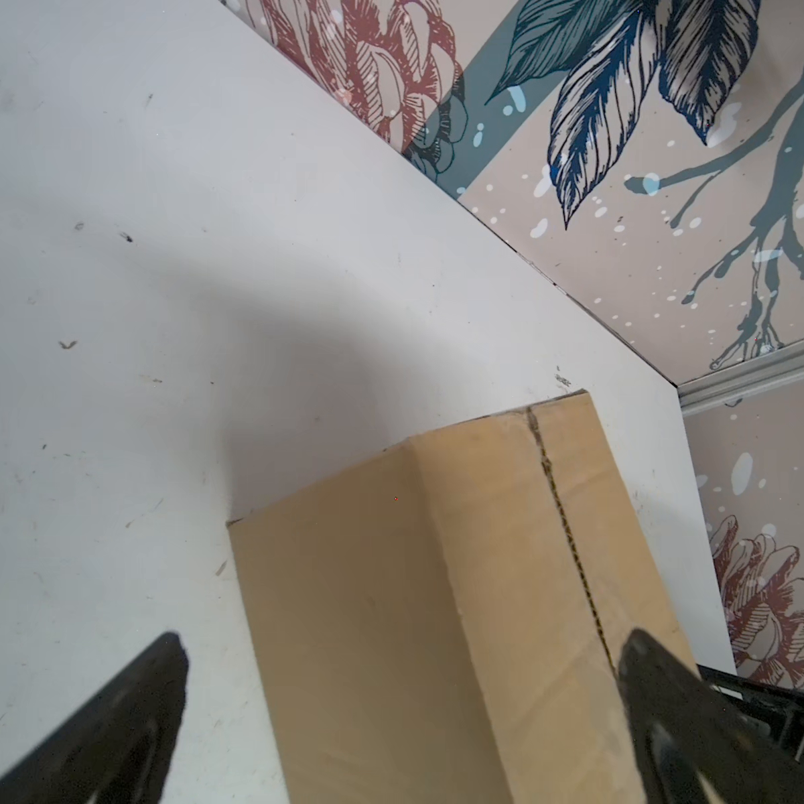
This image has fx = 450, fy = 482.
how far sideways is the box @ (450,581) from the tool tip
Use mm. right by 16 mm
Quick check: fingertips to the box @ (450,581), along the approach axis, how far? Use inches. about 1.4 in
